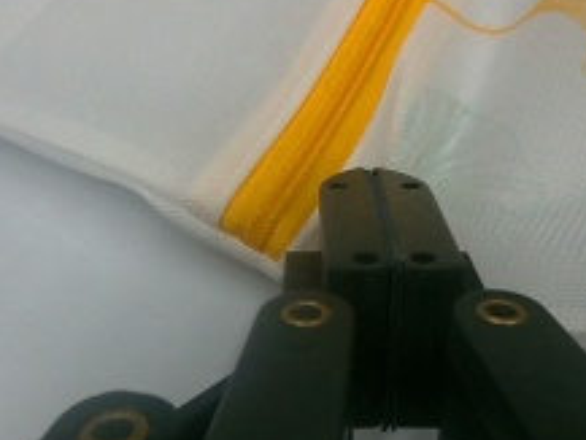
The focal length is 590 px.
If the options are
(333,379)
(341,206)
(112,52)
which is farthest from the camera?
(112,52)

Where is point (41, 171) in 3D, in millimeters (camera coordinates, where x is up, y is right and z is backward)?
(10, -51, -123)

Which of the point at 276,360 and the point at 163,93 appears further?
the point at 163,93

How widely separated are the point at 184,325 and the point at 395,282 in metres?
0.044

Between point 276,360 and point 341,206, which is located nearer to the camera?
point 276,360

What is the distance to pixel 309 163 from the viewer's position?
4.63 inches

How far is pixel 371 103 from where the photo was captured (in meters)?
0.123

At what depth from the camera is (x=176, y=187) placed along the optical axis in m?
0.115

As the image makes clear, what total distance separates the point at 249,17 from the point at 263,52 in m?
0.012

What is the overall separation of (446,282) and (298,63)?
0.073m

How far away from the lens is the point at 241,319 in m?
0.103

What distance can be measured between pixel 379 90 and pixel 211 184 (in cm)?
4.2

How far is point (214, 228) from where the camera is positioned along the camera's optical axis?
0.109 meters

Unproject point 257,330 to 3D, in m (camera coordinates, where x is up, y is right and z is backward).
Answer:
(-0.013, -0.004, -0.068)

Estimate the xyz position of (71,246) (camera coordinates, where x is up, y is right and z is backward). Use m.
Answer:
(-0.005, -0.042, -0.113)

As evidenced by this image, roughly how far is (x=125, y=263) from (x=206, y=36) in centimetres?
5.7

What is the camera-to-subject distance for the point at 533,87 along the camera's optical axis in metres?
0.111

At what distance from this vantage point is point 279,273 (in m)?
0.103

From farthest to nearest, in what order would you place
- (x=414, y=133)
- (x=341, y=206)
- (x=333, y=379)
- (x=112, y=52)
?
1. (x=112, y=52)
2. (x=414, y=133)
3. (x=341, y=206)
4. (x=333, y=379)

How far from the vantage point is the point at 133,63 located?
133mm

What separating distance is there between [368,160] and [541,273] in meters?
0.039

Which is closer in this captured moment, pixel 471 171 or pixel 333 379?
pixel 333 379

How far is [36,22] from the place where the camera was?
0.140 m
